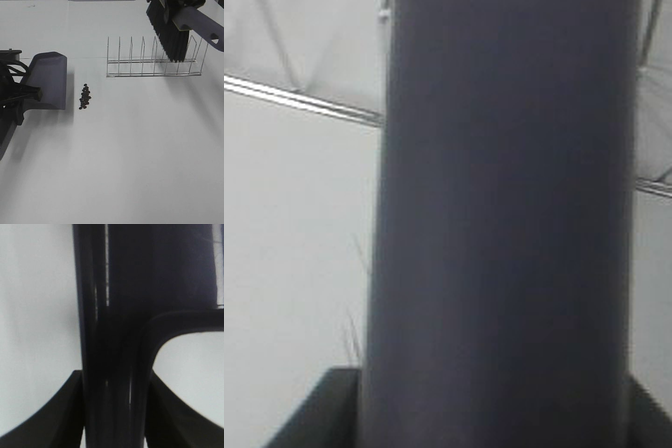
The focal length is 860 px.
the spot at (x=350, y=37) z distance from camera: 0.356 m
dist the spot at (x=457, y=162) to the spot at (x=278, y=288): 0.268 m
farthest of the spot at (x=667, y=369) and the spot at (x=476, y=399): the spot at (x=667, y=369)
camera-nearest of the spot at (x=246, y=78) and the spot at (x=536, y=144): the spot at (x=536, y=144)
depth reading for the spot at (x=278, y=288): 0.346 m
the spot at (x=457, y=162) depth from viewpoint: 0.090 m
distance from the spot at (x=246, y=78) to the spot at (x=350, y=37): 0.045 m
